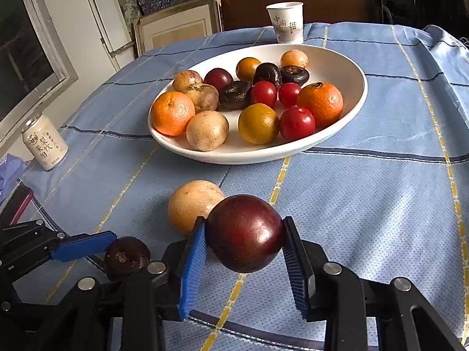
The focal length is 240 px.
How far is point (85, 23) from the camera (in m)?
1.051
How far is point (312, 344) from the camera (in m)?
0.108
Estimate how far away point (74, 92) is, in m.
1.123
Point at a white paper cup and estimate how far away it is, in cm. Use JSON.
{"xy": [286, 15], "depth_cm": 38.6}
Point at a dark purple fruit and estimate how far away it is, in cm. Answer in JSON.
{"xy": [243, 228], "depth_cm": 10.7}
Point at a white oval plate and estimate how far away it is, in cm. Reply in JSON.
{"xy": [329, 66], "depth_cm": 29.3}
